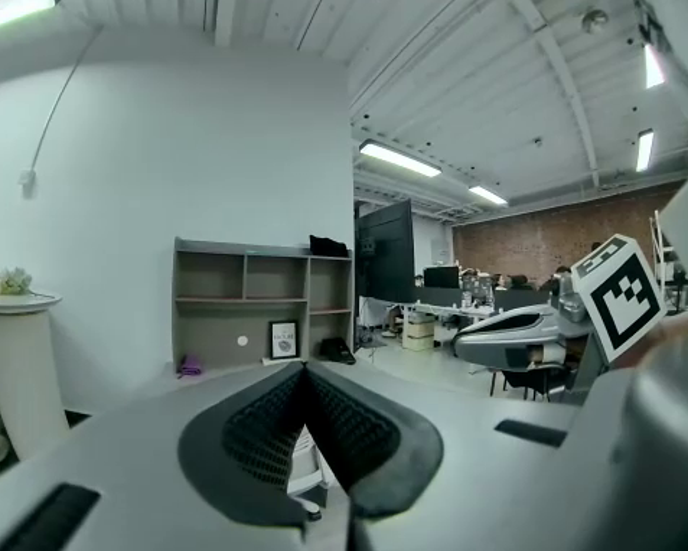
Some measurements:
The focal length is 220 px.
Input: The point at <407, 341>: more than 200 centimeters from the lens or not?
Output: Yes.
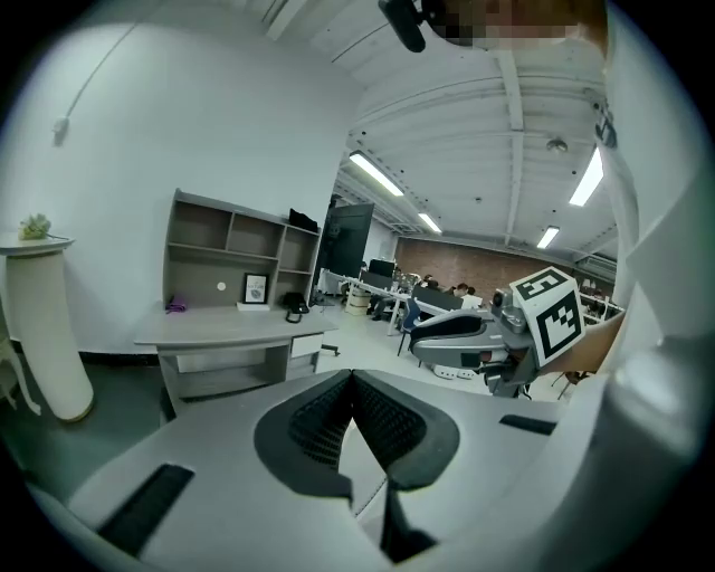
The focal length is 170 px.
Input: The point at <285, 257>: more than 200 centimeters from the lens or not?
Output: No.
